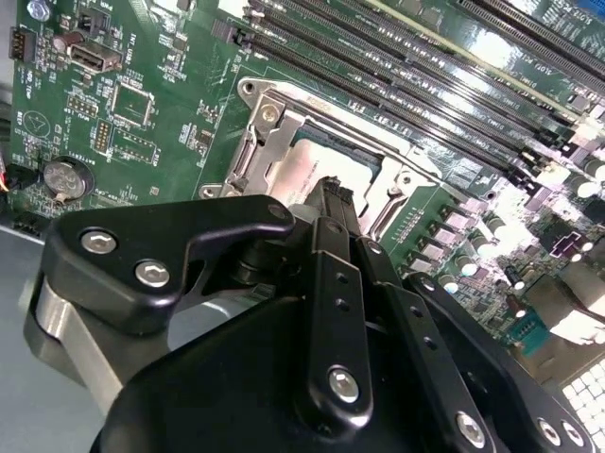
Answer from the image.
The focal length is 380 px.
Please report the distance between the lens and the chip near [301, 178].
Looks like 17.4 centimeters.

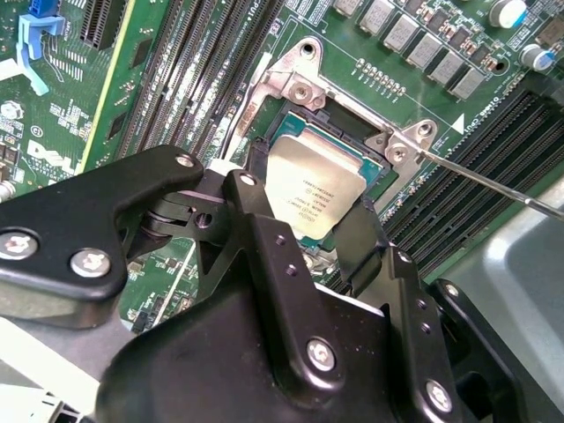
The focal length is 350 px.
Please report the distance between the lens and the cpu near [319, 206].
Looks like 15.2 centimeters.

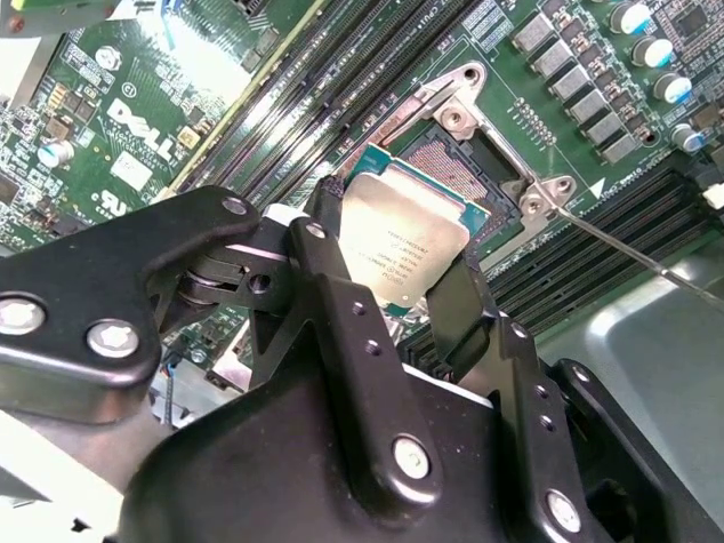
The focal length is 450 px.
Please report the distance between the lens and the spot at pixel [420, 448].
Looks like 6.5 centimeters.

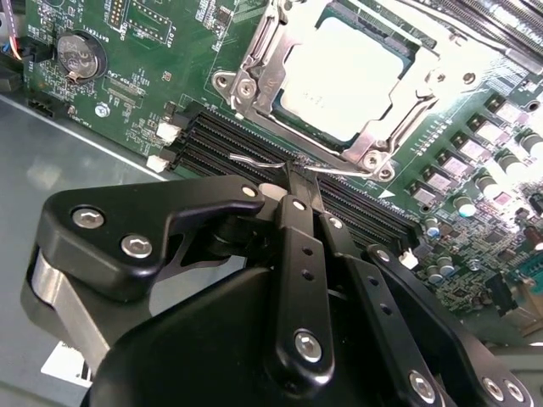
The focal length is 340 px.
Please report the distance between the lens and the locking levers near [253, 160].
Looks like 17.9 centimeters.

